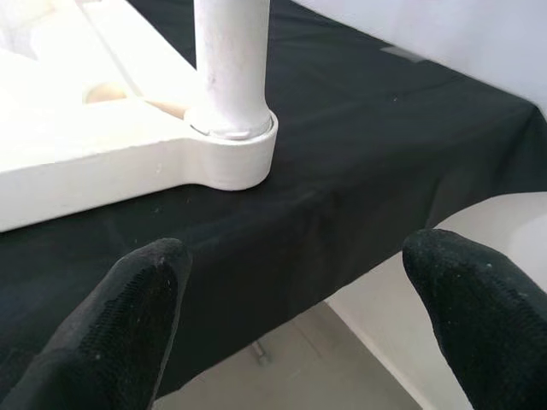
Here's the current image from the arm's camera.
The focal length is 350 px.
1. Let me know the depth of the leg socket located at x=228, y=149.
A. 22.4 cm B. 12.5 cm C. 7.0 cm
A
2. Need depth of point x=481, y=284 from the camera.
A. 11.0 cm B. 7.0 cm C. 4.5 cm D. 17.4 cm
B
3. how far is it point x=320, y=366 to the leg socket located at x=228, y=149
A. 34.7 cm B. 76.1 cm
B
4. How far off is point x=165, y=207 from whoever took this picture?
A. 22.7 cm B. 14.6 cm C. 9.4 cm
A
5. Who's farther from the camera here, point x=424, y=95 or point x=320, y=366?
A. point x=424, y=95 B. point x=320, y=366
B
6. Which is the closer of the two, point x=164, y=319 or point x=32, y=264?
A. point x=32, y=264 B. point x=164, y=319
B
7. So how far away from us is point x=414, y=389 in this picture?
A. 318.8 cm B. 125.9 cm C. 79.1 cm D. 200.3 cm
C
